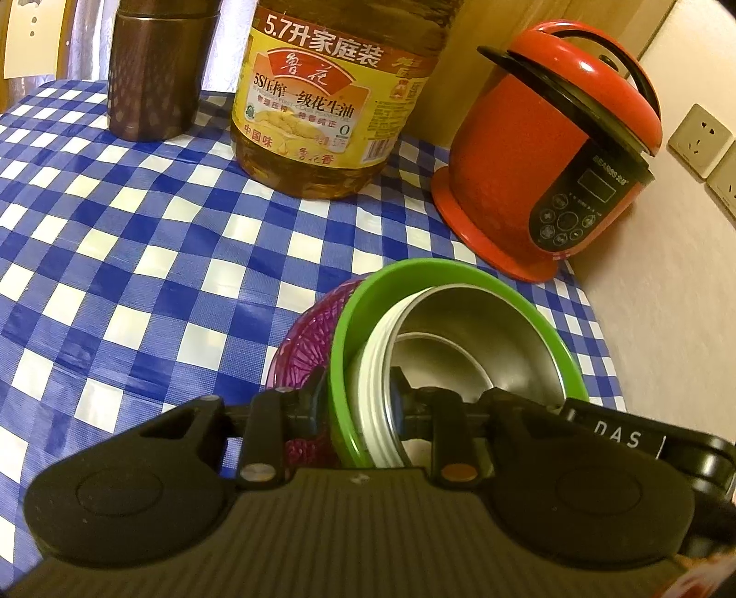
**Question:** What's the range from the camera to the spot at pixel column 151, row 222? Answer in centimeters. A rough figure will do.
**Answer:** 24 centimeters

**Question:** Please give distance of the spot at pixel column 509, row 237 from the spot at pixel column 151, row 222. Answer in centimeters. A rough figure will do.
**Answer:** 34 centimeters

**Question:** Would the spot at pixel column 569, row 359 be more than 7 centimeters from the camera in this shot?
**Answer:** Yep

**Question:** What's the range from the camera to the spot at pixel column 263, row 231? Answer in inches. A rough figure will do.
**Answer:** 11 inches

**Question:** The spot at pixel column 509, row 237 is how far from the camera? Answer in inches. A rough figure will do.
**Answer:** 13 inches

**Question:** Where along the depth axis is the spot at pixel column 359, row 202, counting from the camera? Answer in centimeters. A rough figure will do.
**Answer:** 34 centimeters

